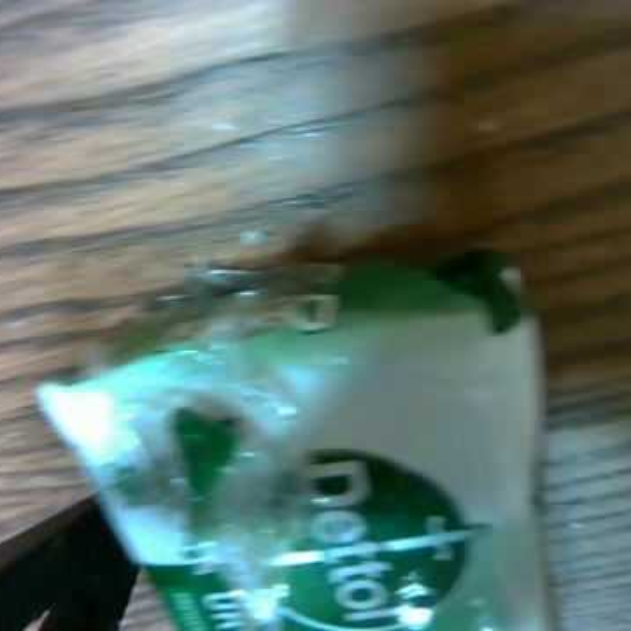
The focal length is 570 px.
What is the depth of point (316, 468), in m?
0.061
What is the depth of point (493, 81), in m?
0.069
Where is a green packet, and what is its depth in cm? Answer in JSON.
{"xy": [297, 419], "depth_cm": 6.0}
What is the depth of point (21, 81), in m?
0.072
